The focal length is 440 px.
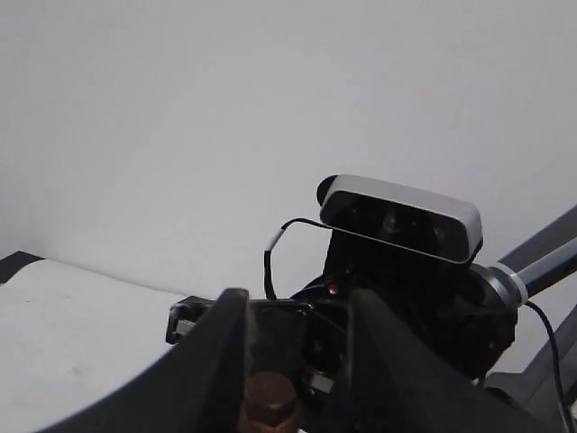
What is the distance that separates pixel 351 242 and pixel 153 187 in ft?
1.477

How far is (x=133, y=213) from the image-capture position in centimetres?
63.7

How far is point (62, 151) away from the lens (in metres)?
0.619

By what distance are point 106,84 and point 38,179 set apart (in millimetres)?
183

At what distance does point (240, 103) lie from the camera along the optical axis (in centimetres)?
56.1

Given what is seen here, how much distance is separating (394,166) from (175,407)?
523 millimetres

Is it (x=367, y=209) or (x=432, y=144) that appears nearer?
(x=367, y=209)

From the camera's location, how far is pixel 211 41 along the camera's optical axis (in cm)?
53.8

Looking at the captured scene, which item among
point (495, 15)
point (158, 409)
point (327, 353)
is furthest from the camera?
point (495, 15)

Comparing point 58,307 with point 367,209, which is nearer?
point 367,209

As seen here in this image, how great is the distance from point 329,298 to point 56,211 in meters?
0.568

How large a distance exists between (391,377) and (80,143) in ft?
2.024

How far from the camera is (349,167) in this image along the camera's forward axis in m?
0.570

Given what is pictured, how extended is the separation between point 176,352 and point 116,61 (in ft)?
1.827

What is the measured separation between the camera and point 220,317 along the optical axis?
98 mm

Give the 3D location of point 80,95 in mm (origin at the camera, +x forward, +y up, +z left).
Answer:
(587, 133, 273)

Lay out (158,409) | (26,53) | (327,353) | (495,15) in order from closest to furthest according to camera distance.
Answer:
1. (158,409)
2. (327,353)
3. (495,15)
4. (26,53)

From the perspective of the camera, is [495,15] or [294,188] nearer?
[495,15]

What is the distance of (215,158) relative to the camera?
59.2 centimetres

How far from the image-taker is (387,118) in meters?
0.543

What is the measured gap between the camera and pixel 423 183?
0.566 m

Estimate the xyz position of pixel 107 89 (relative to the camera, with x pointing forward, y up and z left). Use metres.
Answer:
(0.579, 0.139, 0.235)

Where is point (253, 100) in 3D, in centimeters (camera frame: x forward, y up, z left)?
(55.8, 12.1, 4.5)
